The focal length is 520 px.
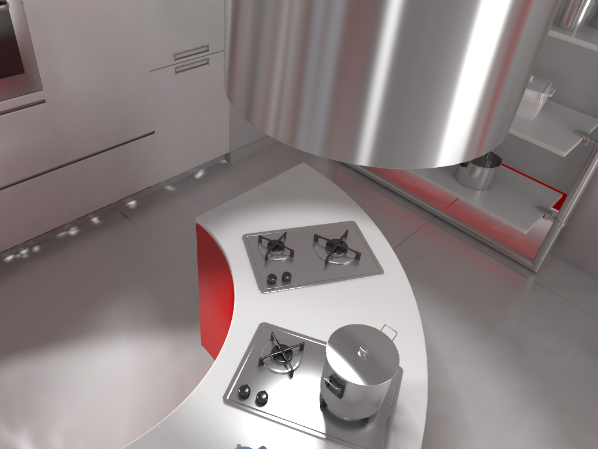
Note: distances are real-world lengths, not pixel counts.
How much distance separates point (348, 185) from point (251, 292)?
218 cm

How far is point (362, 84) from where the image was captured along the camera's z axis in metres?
0.84

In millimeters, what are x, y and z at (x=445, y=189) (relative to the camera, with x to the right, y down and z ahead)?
(883, -210, 3125)

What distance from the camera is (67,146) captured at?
2.78 m

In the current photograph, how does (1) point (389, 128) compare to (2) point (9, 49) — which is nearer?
(1) point (389, 128)

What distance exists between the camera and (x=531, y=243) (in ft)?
11.3

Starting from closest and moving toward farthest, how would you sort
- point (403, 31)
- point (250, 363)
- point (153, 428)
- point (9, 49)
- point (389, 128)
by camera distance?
1. point (403, 31)
2. point (389, 128)
3. point (153, 428)
4. point (250, 363)
5. point (9, 49)

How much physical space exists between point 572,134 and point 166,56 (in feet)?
7.40

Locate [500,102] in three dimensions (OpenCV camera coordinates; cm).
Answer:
(36, -22, 93)

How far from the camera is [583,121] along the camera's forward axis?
283 centimetres

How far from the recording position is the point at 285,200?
2.10 metres

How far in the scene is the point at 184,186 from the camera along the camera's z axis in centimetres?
356

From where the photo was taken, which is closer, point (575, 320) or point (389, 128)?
point (389, 128)

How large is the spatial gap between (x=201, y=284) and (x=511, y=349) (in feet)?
5.56

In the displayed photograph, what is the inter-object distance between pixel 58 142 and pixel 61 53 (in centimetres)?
47

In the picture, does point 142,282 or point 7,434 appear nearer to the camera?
point 7,434

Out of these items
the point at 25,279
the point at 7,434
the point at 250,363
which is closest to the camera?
the point at 250,363

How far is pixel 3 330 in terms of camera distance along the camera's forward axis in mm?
2540

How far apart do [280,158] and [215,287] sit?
80.0 inches

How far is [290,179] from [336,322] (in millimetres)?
780

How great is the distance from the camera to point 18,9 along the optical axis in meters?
2.27

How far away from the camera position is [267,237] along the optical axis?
1.92 metres

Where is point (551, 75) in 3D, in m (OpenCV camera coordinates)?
(1.46, -0.86, 2.99)
